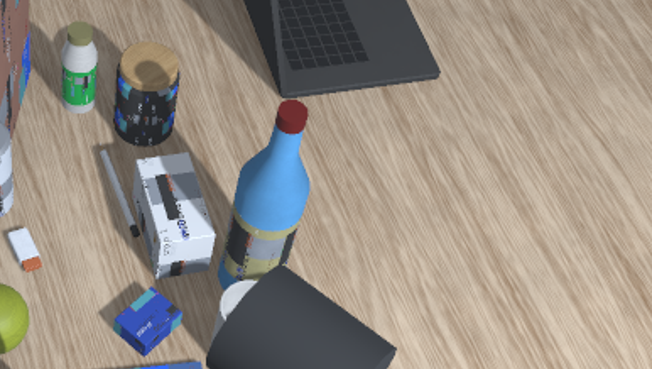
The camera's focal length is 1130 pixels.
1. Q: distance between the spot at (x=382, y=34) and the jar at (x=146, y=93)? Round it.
About 0.4 metres.
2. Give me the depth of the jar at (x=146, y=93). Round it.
About 1.3 metres.
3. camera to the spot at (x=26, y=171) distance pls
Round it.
About 1.4 metres.
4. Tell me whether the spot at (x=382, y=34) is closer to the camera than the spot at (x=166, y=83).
No.
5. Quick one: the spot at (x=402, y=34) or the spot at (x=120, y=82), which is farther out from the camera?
The spot at (x=402, y=34).
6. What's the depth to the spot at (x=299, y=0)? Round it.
About 1.6 metres.
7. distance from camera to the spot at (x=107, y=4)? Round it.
About 1.6 metres.
